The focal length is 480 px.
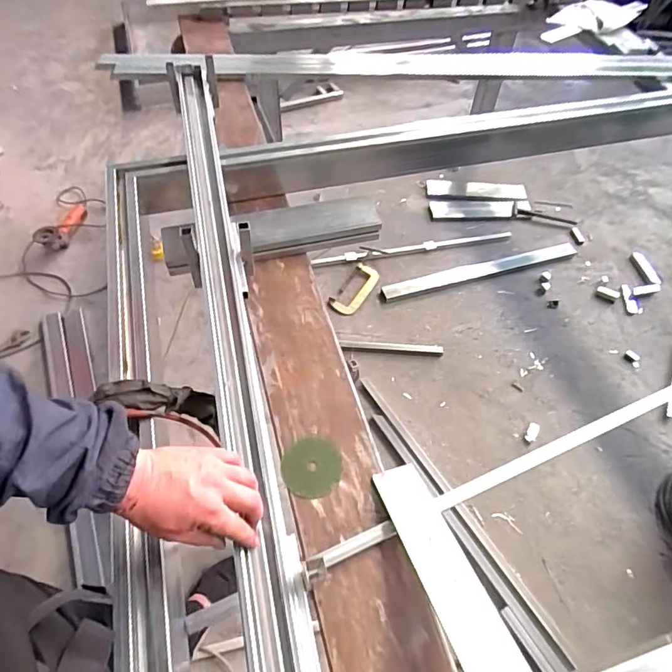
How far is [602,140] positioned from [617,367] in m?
0.76

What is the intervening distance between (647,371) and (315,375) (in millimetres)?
1360

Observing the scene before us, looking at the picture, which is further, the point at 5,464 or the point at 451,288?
the point at 451,288

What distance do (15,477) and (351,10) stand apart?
5.635 ft

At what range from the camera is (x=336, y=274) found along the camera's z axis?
5.970ft

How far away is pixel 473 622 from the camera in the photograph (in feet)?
1.85

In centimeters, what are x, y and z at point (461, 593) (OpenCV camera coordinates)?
(15.5, 32.0, 59.4)

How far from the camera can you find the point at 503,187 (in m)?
2.18

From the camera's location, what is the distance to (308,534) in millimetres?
682

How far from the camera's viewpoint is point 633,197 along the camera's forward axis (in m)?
2.15

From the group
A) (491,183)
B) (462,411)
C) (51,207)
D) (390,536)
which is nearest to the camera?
(390,536)

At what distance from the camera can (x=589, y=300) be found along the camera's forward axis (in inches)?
70.32

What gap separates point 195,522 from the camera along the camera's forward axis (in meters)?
0.47

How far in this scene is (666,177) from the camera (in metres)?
2.23

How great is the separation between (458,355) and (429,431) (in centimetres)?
30.7

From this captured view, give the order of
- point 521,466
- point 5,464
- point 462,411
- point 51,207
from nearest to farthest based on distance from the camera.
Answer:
1. point 5,464
2. point 521,466
3. point 462,411
4. point 51,207

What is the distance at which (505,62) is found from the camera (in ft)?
5.26

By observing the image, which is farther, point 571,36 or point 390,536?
point 571,36

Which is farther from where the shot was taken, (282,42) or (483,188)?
(483,188)

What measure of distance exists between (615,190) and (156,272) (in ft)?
6.62

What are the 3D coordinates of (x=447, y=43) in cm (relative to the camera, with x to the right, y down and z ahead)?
(47.2, -123.3, 201.8)

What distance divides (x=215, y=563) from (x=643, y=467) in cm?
125.2

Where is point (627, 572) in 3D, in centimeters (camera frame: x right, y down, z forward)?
(76.7, 62.2, 125.8)
